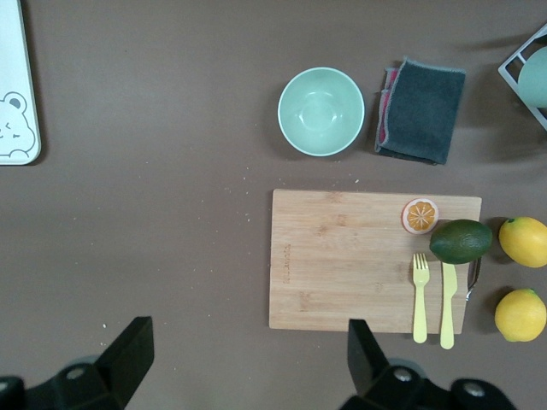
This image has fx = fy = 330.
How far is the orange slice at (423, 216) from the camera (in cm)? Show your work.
Real span: about 5.7 cm
Endpoints: (402, 216), (438, 216)
Apparent span = 438 - 402 = 36 px
Depth = focal length * real span / apparent span = 330 * 5.7 / 36 = 52.2 cm
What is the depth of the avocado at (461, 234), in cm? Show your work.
Real span: about 6.3 cm
Endpoints: (461, 219), (461, 263)
Apparent span = 263 - 219 = 44 px
Depth = focal length * real span / apparent span = 330 * 6.3 / 44 = 47.2 cm
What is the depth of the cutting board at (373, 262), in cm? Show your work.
Real span: about 23.4 cm
Endpoints: (372, 330), (376, 193)
Apparent span = sqrt((376 - 372)^2 + (330 - 193)^2) = 137 px
Depth = focal length * real span / apparent span = 330 * 23.4 / 137 = 56.4 cm
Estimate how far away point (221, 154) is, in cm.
52.4
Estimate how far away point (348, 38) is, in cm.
48.9
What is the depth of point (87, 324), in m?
0.583
